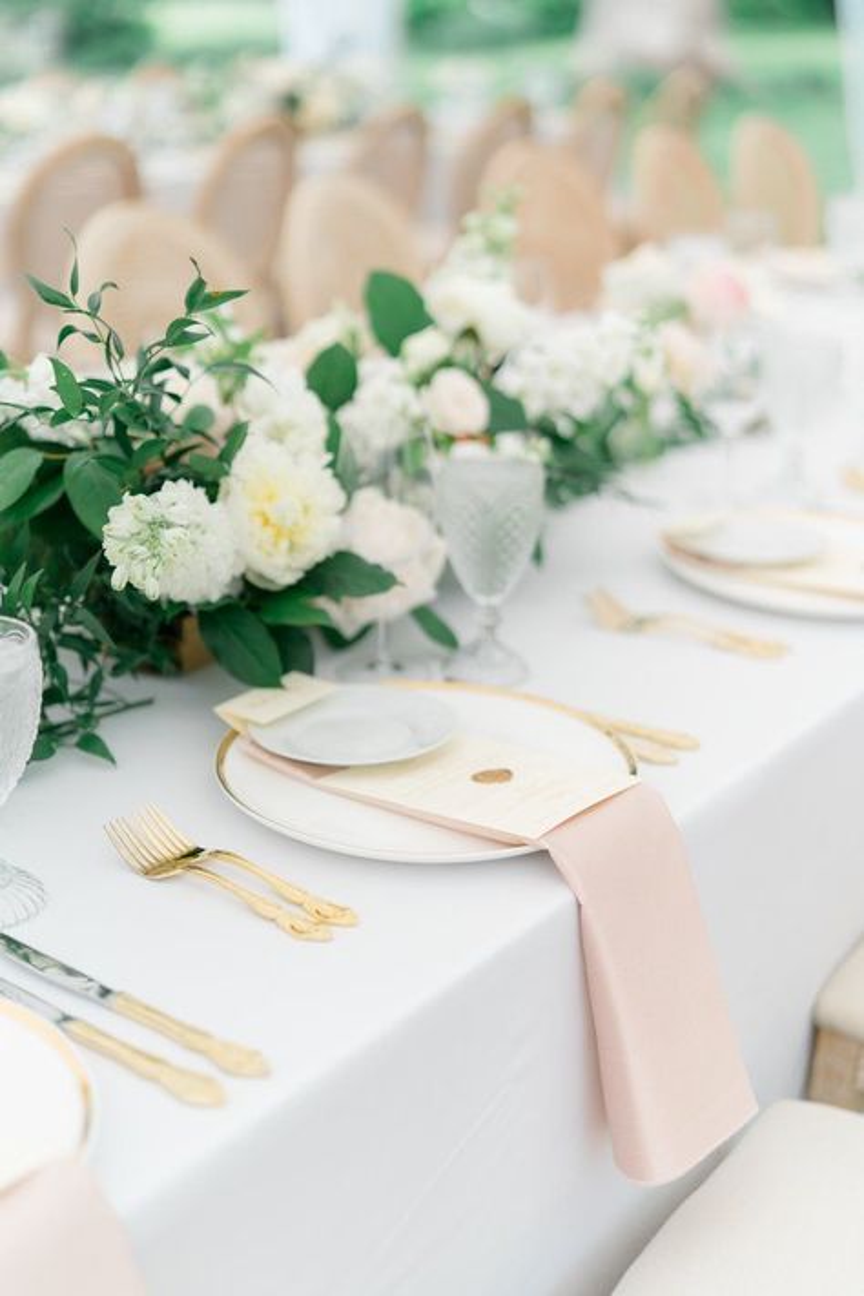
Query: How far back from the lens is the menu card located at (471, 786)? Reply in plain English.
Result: It's about 1.64m away.
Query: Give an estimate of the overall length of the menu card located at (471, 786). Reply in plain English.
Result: That's around 0.26m.
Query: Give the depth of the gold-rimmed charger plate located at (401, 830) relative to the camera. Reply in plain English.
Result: 1.60m, roughly.
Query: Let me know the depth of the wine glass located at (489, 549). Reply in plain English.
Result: Somewhere near 1.87m.
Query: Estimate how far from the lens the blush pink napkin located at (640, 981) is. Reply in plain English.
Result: 1.58m or so.
